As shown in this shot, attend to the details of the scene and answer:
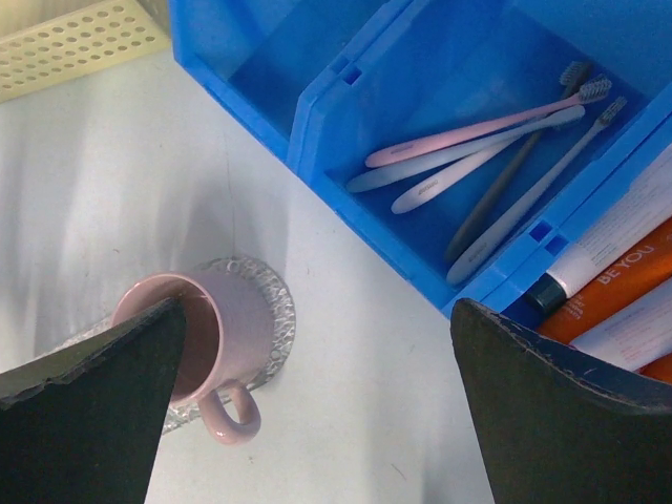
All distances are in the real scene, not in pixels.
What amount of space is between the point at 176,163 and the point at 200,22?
12.5 cm

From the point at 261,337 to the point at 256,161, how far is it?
0.156 meters

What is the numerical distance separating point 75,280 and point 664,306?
47.0 cm

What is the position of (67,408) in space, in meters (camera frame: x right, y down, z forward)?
(-0.048, 0.028, 0.078)

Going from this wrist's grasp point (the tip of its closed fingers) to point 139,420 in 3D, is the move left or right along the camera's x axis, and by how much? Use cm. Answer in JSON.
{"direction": "left", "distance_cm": 4.2}

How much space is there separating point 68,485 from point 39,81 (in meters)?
0.491

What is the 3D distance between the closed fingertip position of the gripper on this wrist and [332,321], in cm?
22.1

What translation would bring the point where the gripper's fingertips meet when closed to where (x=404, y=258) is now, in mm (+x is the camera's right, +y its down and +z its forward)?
(53, -13, 159)

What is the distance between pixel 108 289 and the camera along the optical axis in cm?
41.1

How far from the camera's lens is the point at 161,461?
14.97 inches

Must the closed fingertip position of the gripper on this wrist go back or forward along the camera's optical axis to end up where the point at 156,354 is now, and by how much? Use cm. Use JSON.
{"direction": "back", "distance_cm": 2.8}

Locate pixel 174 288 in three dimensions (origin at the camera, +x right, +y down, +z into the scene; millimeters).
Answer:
(-122, 27, 335)

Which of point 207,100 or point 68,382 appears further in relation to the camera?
point 207,100

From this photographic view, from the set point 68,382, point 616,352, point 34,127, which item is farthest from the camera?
point 34,127

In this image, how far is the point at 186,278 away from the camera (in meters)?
0.299

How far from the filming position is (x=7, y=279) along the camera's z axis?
43.5 centimetres

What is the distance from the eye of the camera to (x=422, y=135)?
1.212 ft

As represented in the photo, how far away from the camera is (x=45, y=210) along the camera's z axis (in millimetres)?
436

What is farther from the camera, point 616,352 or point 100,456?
point 616,352

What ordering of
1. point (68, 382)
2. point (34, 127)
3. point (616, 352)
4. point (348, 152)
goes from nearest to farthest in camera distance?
point (68, 382) → point (616, 352) → point (348, 152) → point (34, 127)

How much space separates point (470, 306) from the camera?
13.4 centimetres

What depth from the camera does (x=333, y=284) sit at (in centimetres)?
37.1

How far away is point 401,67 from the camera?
30.1 centimetres

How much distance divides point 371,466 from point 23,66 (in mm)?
473

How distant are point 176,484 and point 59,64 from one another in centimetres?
40.2

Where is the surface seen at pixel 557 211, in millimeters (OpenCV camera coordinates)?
(115, -21, 240)
